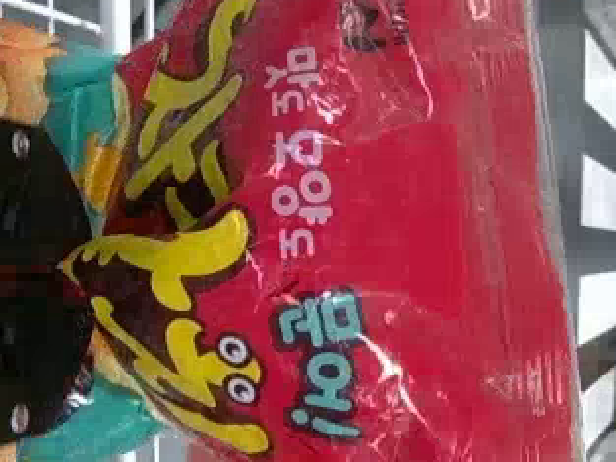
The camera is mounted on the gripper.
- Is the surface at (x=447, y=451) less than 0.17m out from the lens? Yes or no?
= yes
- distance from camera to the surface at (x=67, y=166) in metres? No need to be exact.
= 0.15
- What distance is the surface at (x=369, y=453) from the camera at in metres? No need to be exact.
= 0.12
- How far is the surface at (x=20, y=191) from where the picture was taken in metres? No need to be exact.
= 0.14
